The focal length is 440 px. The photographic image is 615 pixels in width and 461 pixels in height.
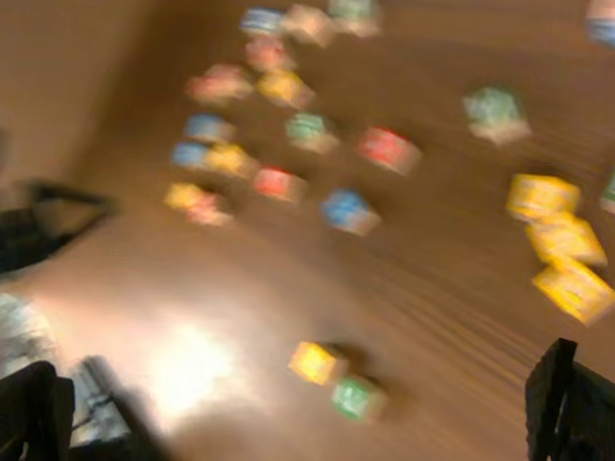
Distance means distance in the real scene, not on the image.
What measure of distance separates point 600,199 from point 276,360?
0.340m

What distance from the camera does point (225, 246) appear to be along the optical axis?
579mm

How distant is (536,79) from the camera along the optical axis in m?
0.406

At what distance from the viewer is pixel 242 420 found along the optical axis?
50.0cm

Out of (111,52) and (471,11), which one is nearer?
(471,11)

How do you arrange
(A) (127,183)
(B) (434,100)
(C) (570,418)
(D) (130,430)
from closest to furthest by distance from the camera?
(C) (570,418) < (B) (434,100) < (D) (130,430) < (A) (127,183)

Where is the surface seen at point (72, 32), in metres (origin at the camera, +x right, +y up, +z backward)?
(-0.480, 0.406, -0.866)

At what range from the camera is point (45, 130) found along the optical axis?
86.6cm

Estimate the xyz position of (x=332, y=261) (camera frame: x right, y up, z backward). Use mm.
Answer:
(25, -33, -481)

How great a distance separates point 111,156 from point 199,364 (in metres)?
0.463

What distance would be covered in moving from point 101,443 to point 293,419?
268 millimetres

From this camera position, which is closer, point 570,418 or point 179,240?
point 570,418

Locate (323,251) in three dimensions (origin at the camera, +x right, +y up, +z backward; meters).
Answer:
(0.017, -0.023, -0.490)

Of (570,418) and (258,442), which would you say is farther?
(258,442)

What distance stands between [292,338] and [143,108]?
1.741 ft

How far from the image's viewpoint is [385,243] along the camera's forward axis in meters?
0.451

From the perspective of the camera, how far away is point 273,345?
499 mm

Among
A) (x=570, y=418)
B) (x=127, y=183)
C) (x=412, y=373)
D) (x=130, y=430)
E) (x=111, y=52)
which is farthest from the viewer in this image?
(x=111, y=52)

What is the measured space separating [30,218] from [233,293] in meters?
0.270

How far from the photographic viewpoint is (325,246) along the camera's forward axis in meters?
0.491

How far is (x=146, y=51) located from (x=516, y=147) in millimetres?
703

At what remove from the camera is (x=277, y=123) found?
577 mm

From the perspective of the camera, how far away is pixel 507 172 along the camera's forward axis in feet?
1.315
